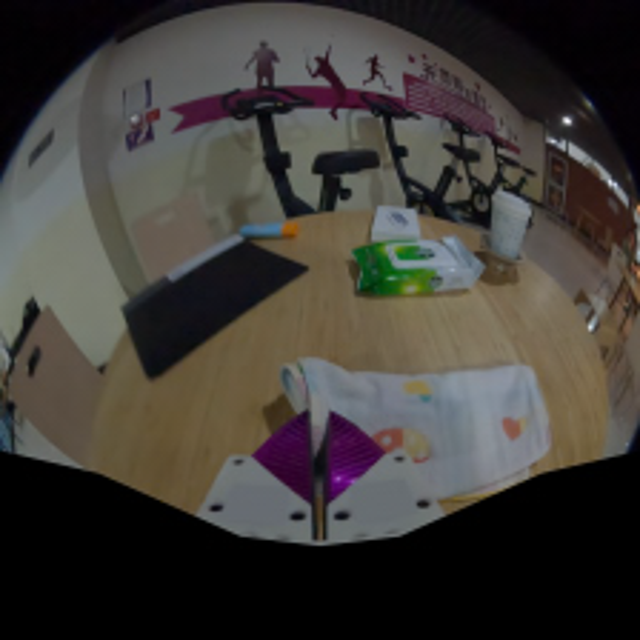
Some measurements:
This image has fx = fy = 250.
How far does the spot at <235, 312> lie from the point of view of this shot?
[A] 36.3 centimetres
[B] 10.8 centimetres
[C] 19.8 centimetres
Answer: [A] 36.3 centimetres
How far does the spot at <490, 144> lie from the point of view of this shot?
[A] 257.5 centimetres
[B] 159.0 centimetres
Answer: [A] 257.5 centimetres
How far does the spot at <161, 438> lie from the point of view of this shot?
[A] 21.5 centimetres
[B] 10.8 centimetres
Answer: [A] 21.5 centimetres
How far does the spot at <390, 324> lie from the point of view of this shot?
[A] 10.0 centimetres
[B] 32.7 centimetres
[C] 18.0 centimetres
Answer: [B] 32.7 centimetres
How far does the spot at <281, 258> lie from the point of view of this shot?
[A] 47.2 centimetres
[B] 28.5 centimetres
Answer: [A] 47.2 centimetres
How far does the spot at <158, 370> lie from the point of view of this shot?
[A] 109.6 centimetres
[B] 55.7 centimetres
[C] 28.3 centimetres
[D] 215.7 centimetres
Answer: [C] 28.3 centimetres
